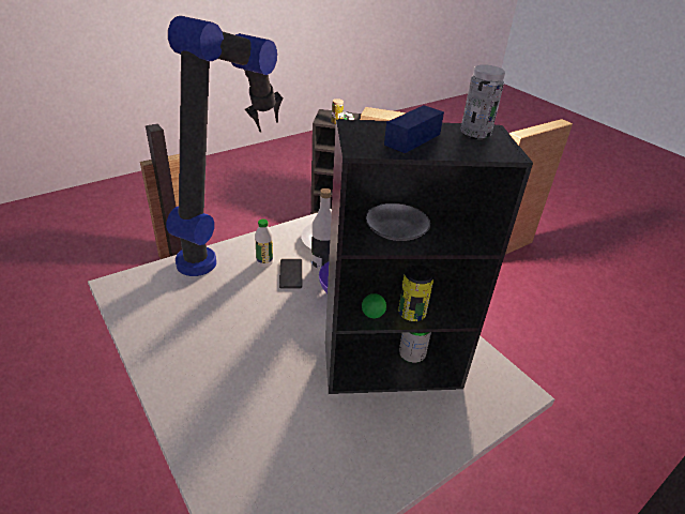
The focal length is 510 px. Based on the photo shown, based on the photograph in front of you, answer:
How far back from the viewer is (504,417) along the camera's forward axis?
4.060ft

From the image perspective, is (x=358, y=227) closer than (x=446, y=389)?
Yes

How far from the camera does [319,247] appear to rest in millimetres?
1561

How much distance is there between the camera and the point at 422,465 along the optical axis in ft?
3.690

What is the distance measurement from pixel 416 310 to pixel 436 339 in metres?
0.316

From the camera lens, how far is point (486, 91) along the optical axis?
923 millimetres

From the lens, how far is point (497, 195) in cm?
105.7

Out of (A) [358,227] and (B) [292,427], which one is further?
(B) [292,427]

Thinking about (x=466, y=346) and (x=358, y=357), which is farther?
(x=358, y=357)

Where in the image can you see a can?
(414,346)

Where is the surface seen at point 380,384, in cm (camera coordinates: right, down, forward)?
(9.7, 32.7, 128.7)

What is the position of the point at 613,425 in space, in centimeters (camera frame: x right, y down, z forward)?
(123.3, 76.7, 224.9)

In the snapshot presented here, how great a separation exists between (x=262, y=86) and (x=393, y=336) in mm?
850

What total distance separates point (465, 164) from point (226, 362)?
0.810 metres

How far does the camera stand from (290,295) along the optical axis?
1560mm

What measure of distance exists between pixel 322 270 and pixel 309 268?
113mm

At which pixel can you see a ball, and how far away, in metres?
[374, 305], 1.140 metres

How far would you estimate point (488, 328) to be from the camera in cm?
271.6

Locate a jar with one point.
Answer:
(483,102)

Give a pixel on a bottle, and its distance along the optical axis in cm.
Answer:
(321,233), 152.8 cm

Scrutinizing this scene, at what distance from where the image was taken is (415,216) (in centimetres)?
111.5
